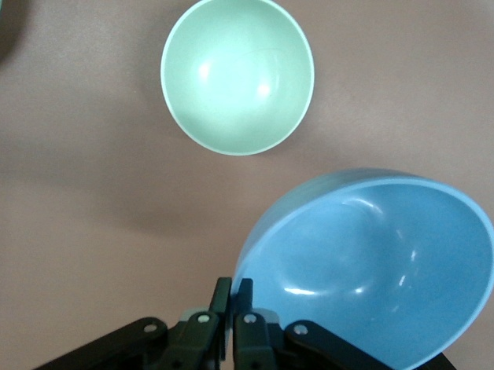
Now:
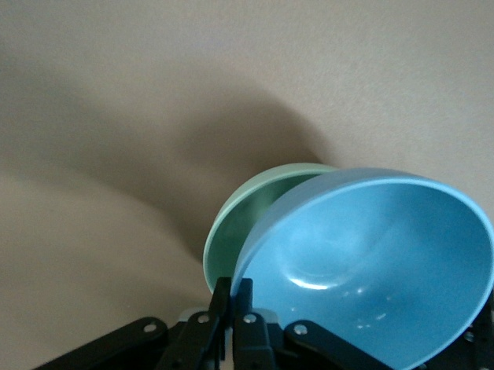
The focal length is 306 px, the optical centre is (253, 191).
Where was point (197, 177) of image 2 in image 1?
hidden
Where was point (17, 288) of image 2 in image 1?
out of view
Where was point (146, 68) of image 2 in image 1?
hidden
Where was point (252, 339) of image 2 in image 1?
on the gripper
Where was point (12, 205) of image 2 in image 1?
hidden
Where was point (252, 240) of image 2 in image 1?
moved
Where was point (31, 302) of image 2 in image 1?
out of view
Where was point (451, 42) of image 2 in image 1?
hidden
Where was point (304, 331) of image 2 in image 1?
on the gripper
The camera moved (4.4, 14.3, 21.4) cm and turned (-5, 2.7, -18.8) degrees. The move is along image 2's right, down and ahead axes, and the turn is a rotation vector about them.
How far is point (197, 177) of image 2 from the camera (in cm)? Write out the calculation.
Match in image 1: hidden, so can't triangulate
Depth by eye ≈ 22.6 cm
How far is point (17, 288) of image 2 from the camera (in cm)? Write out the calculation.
Match in image 1: out of view, so can't triangulate
Depth by eye ≈ 25.2 cm
